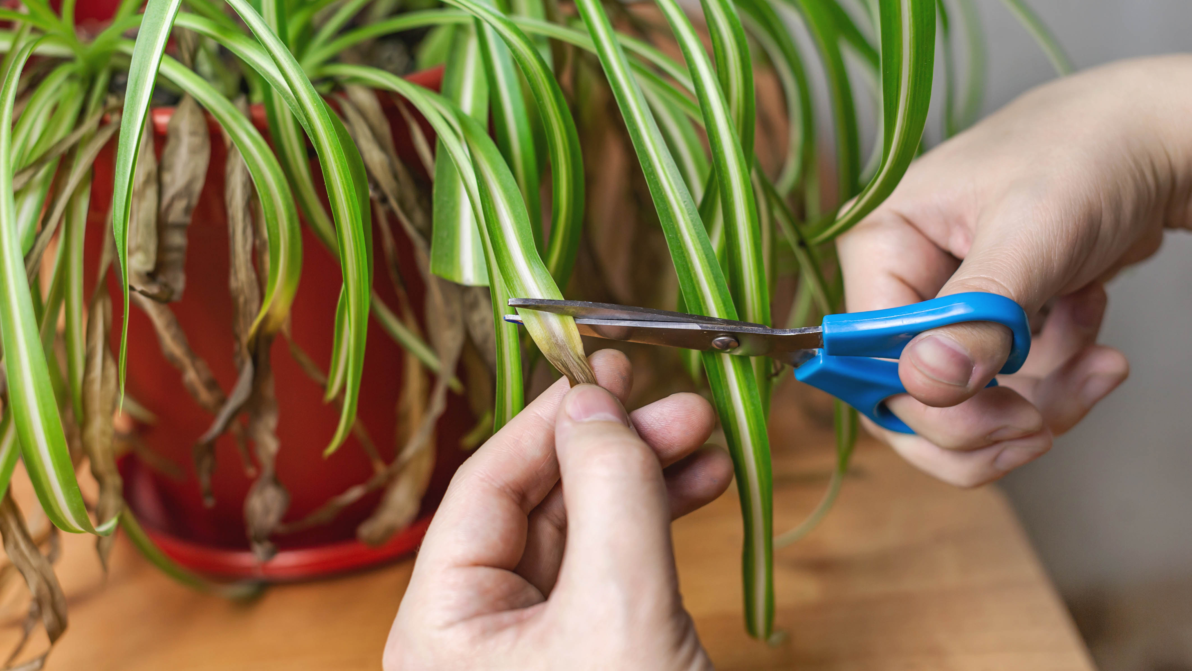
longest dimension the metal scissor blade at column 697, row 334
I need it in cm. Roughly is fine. Approx. 8cm.
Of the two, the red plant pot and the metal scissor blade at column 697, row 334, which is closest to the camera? The metal scissor blade.
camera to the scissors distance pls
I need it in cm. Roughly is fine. Approx. 25cm.
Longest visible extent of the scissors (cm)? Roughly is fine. Approx. 14cm.
